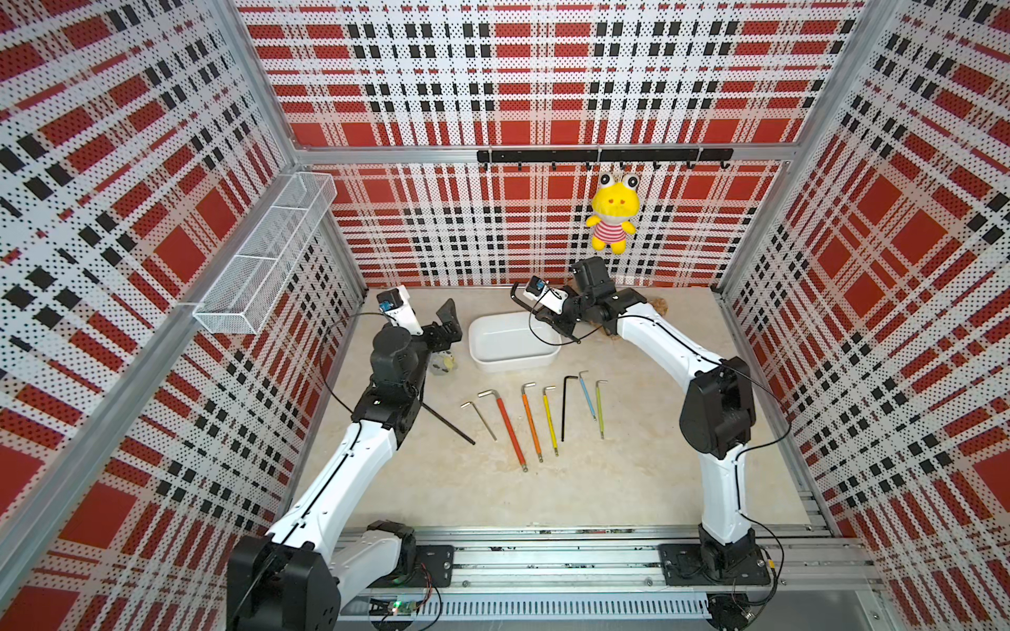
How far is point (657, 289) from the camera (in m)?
1.263
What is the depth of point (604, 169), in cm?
97.7
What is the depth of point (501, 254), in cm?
120.6
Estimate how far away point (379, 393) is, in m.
0.612
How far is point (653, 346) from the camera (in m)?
0.621
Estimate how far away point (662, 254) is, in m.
1.202
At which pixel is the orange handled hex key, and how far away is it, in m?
(531, 421), 0.942 m
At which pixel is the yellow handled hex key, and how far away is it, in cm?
(549, 415), 95.7 cm
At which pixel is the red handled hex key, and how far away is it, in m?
(503, 413), 0.962 m
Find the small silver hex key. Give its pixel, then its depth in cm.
(468, 403), 97.7 cm
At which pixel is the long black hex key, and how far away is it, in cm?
(423, 405), 97.6 cm
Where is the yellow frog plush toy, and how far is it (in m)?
(615, 201), 0.930 m
